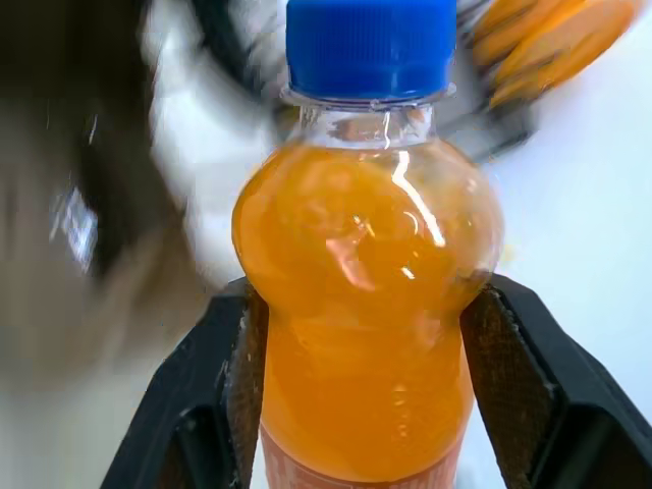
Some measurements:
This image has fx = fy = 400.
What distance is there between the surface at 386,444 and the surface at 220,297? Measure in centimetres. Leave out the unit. 5.0
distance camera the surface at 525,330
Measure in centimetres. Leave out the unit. 6.9
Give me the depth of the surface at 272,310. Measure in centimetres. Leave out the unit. 8.5
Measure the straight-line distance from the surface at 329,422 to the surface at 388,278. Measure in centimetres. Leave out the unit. 3.9
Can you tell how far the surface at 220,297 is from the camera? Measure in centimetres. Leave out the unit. 8.3
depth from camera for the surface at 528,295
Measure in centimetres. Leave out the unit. 7.7
